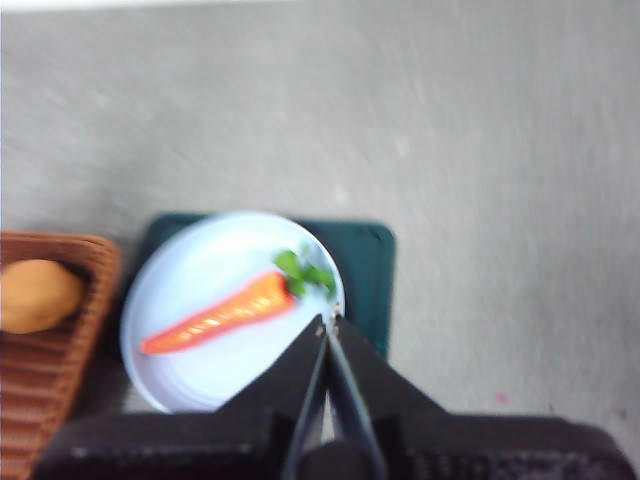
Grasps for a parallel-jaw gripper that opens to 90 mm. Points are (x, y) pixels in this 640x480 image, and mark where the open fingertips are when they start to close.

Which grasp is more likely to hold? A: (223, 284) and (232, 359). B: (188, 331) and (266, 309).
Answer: A

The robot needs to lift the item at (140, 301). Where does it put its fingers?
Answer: [[225, 296], [253, 340]]

